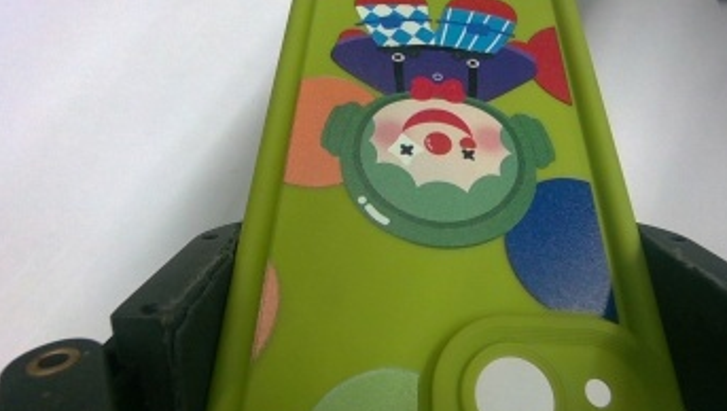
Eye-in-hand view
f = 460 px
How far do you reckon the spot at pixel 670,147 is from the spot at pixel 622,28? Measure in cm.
About 7.4 cm.
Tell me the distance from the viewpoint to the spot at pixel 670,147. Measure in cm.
About 20.7 cm.
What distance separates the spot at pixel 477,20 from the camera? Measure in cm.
About 10.8 cm.
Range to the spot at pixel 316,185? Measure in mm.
About 84 mm.
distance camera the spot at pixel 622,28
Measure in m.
About 0.237 m.
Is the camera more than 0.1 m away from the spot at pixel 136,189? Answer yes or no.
Yes.
